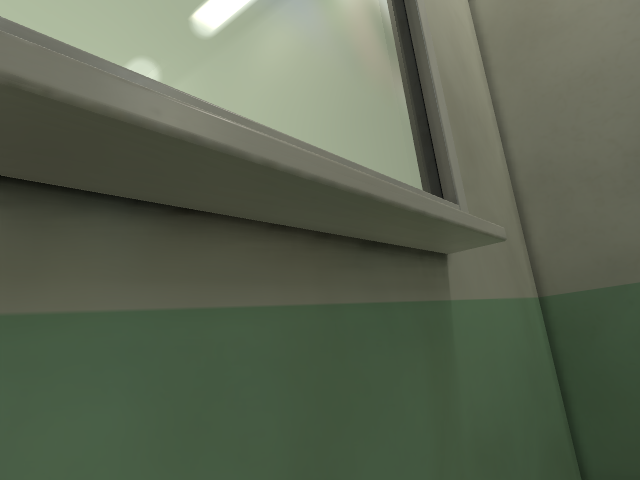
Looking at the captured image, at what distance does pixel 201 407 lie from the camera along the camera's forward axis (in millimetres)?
407

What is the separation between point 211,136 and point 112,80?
7.4 centimetres

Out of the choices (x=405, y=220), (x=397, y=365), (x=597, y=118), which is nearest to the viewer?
(x=405, y=220)

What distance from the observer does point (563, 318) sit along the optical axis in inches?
58.05

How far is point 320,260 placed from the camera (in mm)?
603

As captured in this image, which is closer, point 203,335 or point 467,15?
point 203,335

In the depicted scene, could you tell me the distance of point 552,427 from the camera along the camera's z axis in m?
1.286

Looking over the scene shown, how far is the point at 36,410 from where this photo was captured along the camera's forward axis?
0.307 m

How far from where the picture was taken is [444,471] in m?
0.731

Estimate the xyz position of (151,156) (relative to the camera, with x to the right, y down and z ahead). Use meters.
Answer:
(-0.123, -0.061, 0.320)

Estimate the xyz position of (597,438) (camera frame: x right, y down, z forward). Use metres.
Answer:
(0.873, 0.625, 1.385)

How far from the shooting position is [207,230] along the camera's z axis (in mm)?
462

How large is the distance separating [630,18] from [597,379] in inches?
46.23

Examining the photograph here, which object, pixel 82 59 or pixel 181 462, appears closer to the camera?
pixel 82 59

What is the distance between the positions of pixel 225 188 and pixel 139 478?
0.249m

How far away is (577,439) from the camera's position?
1.418 meters

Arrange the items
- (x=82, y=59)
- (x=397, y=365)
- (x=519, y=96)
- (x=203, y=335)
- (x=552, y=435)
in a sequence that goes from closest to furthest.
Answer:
(x=82, y=59)
(x=203, y=335)
(x=397, y=365)
(x=552, y=435)
(x=519, y=96)

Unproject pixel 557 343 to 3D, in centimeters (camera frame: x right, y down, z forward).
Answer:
(79.8, 34.8, 147.9)

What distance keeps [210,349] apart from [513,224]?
4.350 feet

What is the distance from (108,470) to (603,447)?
1548mm

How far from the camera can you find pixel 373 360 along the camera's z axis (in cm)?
64.6

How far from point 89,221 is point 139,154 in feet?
0.309

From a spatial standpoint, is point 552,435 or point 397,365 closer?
point 397,365
